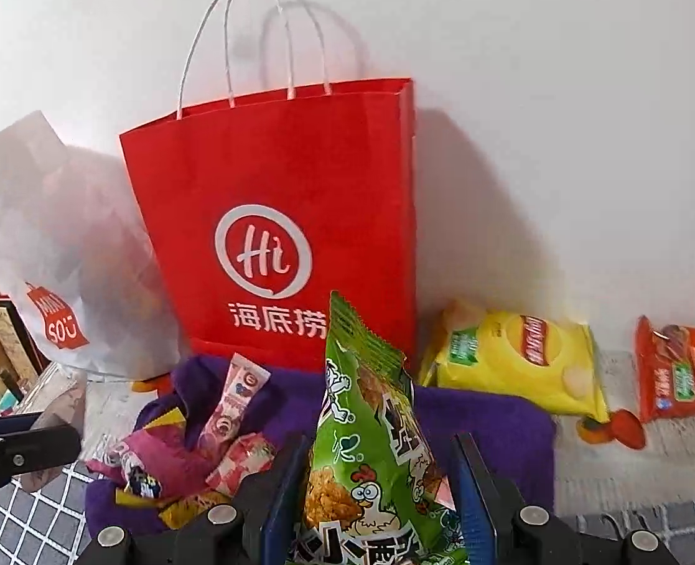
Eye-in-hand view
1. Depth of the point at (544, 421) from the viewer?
27.5 cm
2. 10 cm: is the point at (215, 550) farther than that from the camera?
no
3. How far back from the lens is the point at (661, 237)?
30.2 cm
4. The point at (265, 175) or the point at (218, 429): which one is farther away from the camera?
the point at (218, 429)
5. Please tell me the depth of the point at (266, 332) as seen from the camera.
34.2 cm
